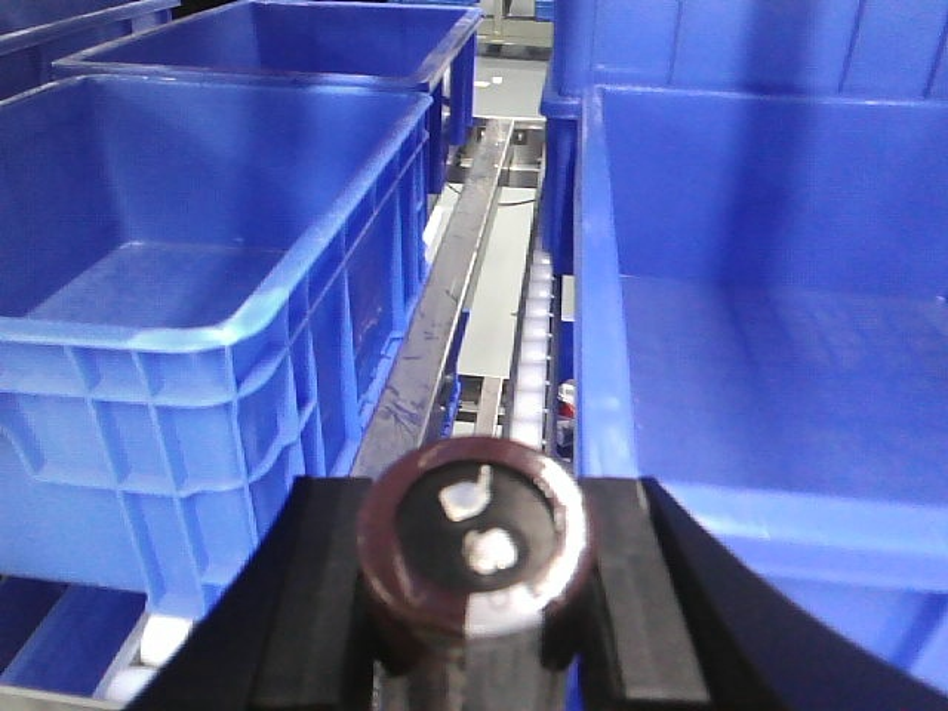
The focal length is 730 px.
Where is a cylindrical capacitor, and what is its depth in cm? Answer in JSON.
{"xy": [476, 541], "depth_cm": 8.8}
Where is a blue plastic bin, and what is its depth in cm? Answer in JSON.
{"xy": [212, 240], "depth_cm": 68.7}
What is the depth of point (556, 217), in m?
0.662
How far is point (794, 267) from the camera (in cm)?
62.1
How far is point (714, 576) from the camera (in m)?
0.084
